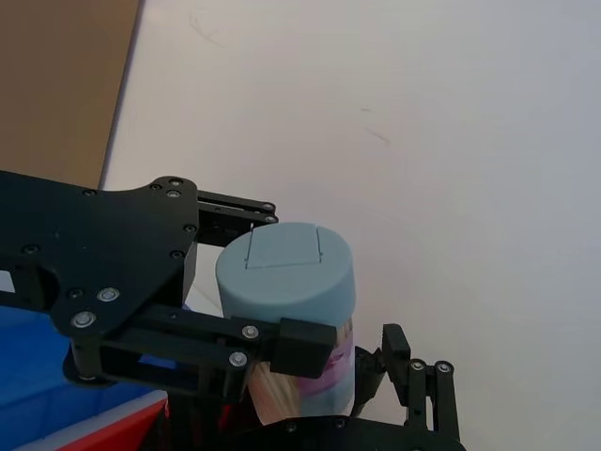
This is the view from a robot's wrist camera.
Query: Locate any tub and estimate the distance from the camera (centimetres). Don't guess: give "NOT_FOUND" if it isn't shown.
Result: (286, 272), 12.3 centimeters
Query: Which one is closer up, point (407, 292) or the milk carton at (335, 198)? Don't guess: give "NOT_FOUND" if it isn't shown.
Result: NOT_FOUND
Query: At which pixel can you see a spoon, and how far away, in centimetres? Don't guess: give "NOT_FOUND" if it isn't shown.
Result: NOT_FOUND
